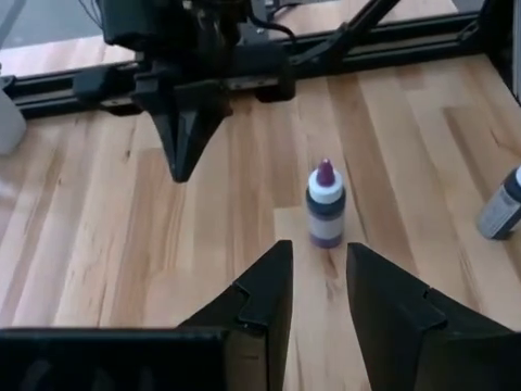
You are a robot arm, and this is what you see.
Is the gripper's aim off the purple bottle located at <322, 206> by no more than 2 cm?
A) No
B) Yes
A)
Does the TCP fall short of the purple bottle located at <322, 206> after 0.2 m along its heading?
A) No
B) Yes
A)
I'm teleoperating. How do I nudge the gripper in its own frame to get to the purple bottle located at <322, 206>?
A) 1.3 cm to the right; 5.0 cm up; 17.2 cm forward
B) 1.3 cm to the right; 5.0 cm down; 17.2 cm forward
B)
